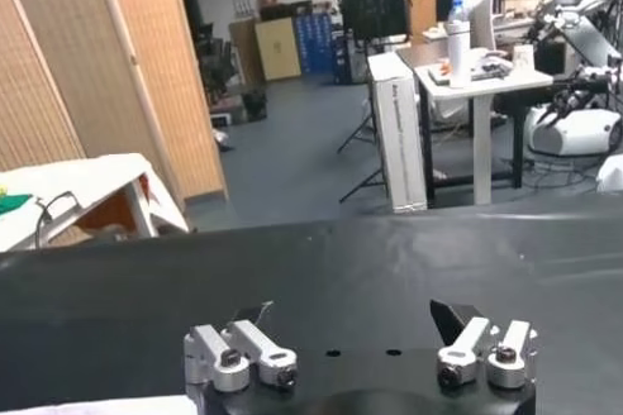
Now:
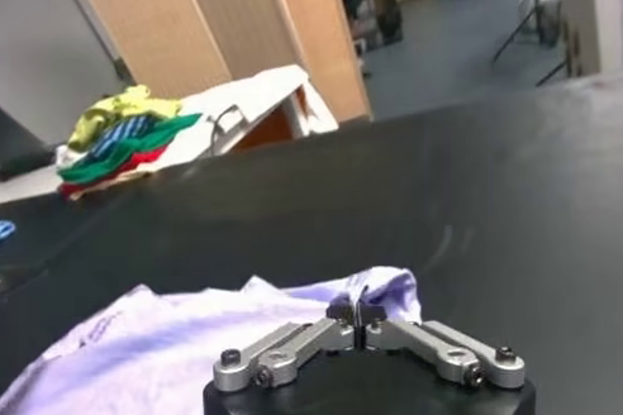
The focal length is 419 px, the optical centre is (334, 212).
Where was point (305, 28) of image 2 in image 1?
[164, 104]
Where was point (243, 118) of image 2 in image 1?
[77, 204]
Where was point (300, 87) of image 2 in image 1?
[143, 174]
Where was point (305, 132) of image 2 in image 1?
[146, 215]
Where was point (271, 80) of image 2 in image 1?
[112, 166]
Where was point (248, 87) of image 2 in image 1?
[87, 172]
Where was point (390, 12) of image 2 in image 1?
[256, 92]
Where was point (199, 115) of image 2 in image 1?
[28, 197]
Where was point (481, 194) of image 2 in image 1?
[231, 312]
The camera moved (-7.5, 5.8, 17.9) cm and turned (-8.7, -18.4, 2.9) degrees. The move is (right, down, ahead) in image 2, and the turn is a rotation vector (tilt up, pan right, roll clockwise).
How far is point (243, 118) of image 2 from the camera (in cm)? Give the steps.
Match in image 1: (77, 204)
Lens distortion: small
Corrected for the turn = (77, 204) rotated by (8.7, 18.4, -2.9) degrees = (233, 153)
Parallax in y = 153 - 118 = 35 px
Pixels from centre = 153 - 212 = -59 px
Depth = (focal length · move down - pixels from centre · move ahead) / parallax = (419 · 5.8 - (-59) · 17.9) / 35 = (2430.2 - (-1056.1)) / 35 = 3486.3 / 35 = 99.6 cm
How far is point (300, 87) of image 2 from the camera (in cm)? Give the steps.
Match in image 1: (143, 174)
Lens distortion: small
Corrected for the turn = (143, 174) rotated by (8.7, 18.4, -2.9) degrees = (284, 120)
Parallax in y = 120 - 87 = 33 px
Pixels from centre = 120 - 212 = -92 px
Depth = (focal length · move down - pixels from centre · move ahead) / parallax = (419 · 5.8 - (-92) · 17.9) / 33 = (2430.2 - (-1646.8)) / 33 = 4077 / 33 = 123.5 cm
